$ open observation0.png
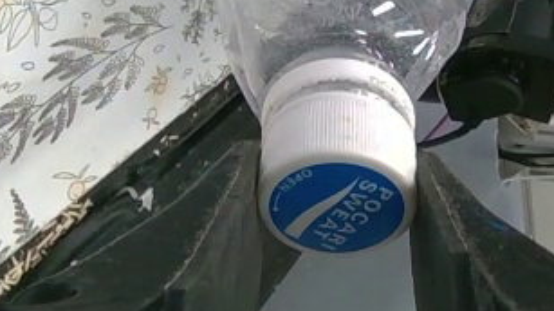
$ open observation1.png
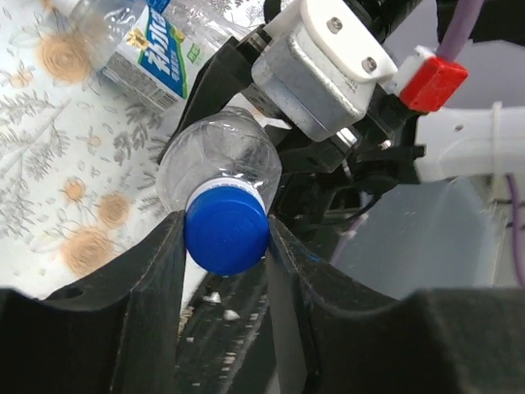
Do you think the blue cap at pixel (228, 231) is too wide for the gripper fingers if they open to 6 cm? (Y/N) N
